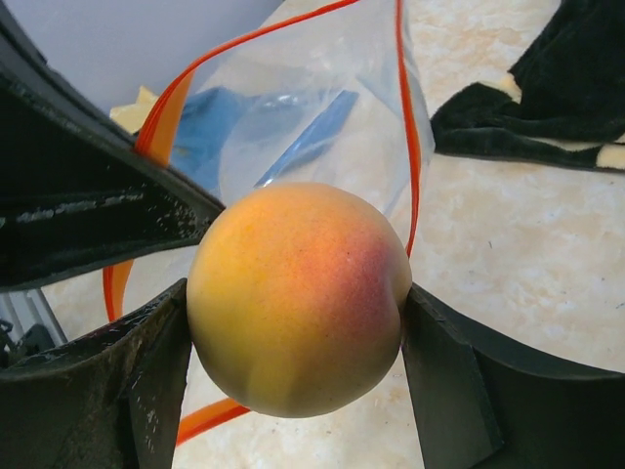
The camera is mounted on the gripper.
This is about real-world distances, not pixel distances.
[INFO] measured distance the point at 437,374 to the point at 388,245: 38 millimetres
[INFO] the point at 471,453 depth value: 83 millimetres
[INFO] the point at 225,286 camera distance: 107 millimetres
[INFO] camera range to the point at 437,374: 103 millimetres
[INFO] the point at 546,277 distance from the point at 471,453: 267 millimetres
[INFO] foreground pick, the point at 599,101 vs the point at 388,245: the point at 388,245
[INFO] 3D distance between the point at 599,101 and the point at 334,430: 330 millimetres
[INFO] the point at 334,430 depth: 308 millimetres
